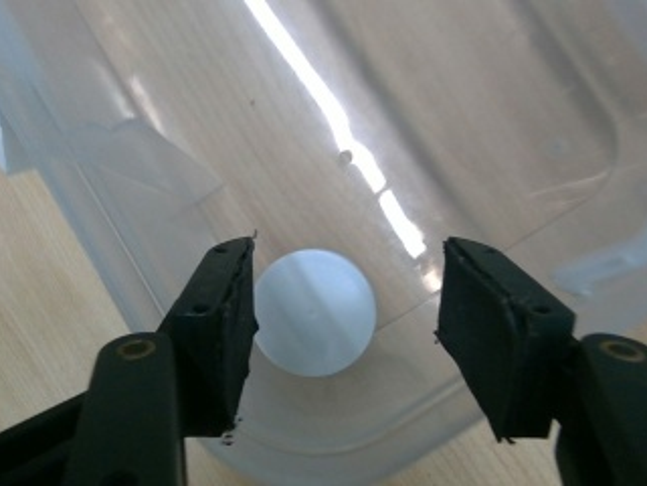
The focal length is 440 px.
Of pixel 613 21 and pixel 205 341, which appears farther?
pixel 613 21

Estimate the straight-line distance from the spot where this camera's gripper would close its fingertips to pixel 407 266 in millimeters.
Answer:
87

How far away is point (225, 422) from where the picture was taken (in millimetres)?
75

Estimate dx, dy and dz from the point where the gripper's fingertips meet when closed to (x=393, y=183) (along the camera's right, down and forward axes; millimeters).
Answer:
(25, -33, 83)

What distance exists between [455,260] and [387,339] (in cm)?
10.6

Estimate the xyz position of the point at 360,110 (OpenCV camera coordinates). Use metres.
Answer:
(0.017, -0.059, 0.197)

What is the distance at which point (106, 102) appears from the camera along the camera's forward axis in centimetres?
19.9

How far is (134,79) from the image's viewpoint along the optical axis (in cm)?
19.9

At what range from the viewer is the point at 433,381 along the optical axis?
0.627 ft

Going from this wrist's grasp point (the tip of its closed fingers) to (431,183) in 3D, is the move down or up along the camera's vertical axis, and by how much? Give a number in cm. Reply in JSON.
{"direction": "up", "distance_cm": 3.3}

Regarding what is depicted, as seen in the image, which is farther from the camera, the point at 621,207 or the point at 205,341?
the point at 621,207

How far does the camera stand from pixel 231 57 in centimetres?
19.9

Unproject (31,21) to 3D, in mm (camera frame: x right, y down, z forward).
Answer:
(-138, -104, 201)

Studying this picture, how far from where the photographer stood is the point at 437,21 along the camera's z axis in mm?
199

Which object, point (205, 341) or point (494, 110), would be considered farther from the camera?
point (494, 110)

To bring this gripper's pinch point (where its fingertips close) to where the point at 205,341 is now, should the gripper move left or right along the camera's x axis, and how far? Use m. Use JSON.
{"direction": "left", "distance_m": 0.025}

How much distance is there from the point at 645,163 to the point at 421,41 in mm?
112

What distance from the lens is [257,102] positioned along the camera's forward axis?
0.649 feet

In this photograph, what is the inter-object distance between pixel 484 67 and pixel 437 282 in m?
0.098

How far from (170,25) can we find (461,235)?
0.536 feet

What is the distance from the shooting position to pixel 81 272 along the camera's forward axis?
196mm

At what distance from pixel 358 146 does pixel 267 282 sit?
0.072m

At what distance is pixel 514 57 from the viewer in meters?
0.198

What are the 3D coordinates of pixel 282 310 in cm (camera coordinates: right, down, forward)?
(-1.8, 3.0, 19.1)

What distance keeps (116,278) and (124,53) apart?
0.340ft
